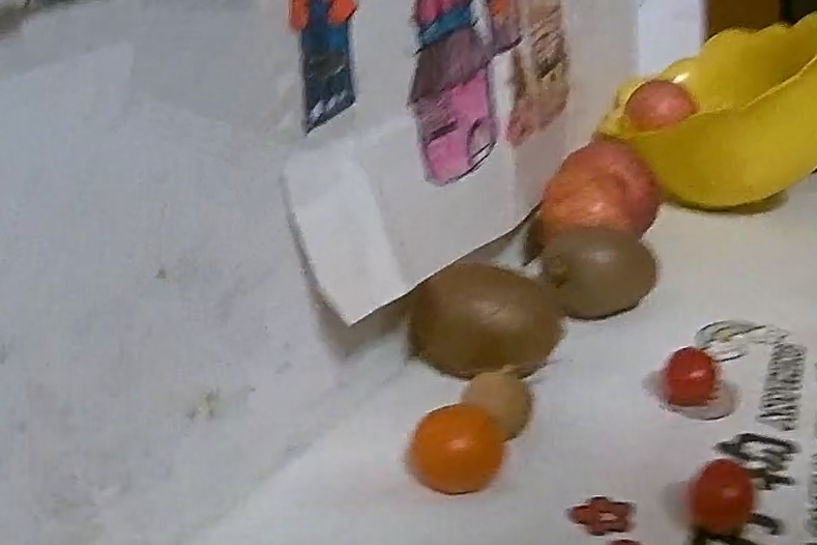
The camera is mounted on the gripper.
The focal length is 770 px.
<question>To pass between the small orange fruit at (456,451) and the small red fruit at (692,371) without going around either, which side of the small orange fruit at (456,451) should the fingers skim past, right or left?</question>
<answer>right</answer>
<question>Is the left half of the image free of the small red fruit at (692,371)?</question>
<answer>yes</answer>
